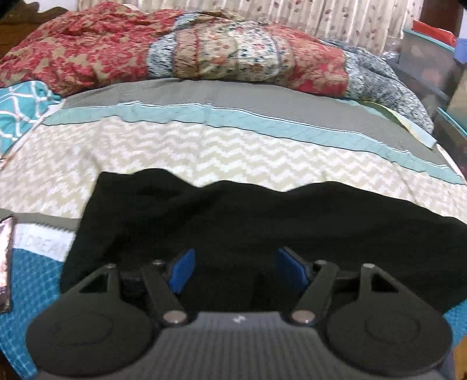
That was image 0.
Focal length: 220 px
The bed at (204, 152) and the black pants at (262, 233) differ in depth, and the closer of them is the black pants.
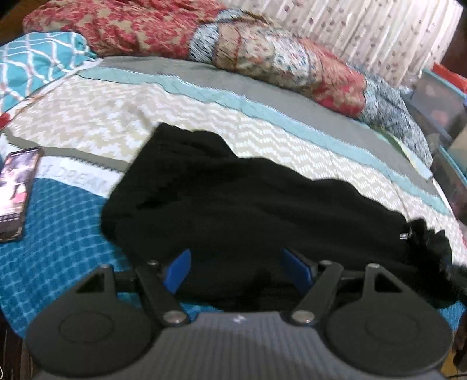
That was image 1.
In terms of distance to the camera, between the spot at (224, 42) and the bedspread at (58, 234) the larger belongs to the spot at (224, 42).
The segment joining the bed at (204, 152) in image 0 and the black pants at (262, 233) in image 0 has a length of seven inches.
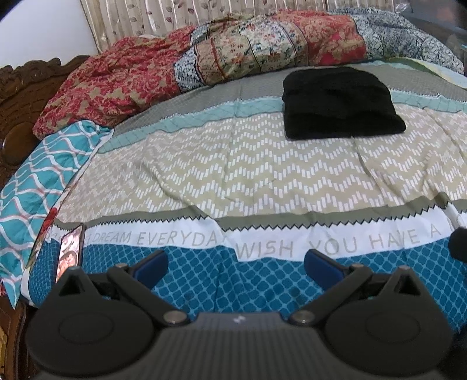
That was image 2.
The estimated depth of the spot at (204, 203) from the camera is eleven inches.
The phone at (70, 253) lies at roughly twelve inches from the camera.
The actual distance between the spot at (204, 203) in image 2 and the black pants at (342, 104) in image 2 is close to eleven inches.
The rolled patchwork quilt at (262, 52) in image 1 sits twenty-two inches from the camera.
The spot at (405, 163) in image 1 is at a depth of twenty-five inches.
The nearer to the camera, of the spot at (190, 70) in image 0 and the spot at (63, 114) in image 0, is the spot at (63, 114) in image 0.
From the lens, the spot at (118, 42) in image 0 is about twenty-one inches away.
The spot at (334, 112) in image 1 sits twenty-six inches from the camera.
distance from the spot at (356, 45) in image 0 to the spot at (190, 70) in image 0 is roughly forty-six inches
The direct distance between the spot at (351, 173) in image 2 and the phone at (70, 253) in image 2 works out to nineteen inches.
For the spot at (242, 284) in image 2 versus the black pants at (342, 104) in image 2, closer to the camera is the spot at (242, 284) in image 2.
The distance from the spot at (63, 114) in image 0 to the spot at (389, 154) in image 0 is thirty-three inches.
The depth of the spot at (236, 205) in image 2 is eleven inches.
